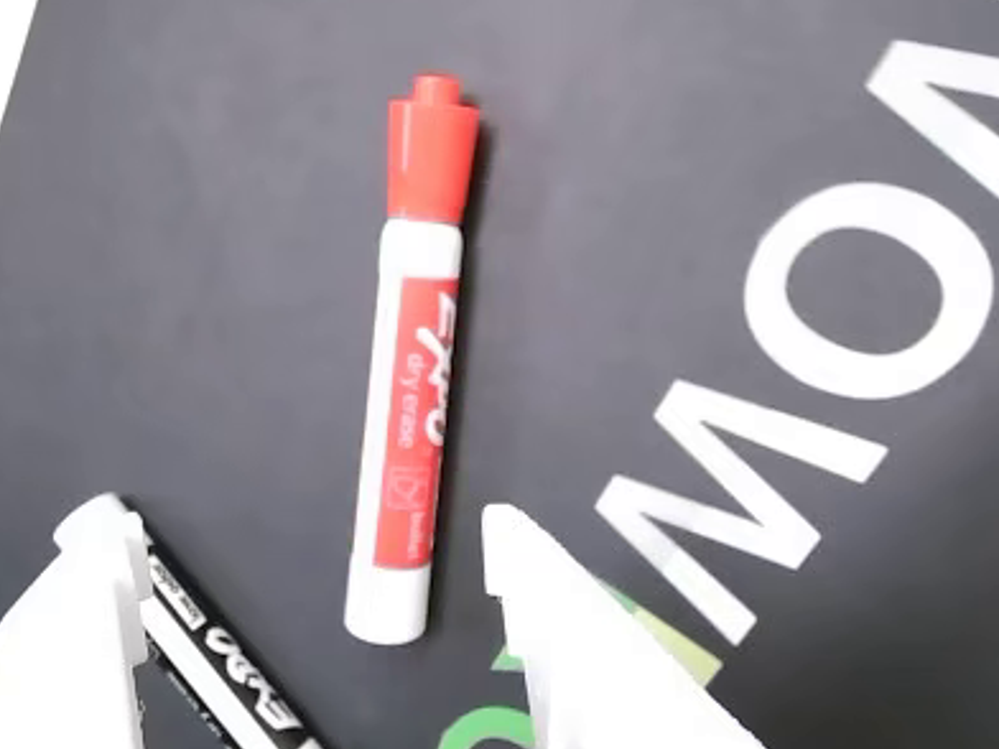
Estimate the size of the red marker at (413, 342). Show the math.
Real size: about 15.1 cm
Edge pixels: (387, 645), (437, 74)
Apparent size = sqrt((437 - 387)^2 + (645 - 74)^2) = 573 px
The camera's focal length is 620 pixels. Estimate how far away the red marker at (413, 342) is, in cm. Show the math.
Distance from the camera = focal length * real size / apparent size = 620 * 15.1 / 573 = 16.3 cm
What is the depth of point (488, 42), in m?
0.159
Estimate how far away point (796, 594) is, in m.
0.149
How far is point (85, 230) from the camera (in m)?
0.217
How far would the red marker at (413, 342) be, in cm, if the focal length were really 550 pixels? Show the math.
Distance from the camera = focal length * real size / apparent size = 550 * 15.1 / 573 = 14.5 cm
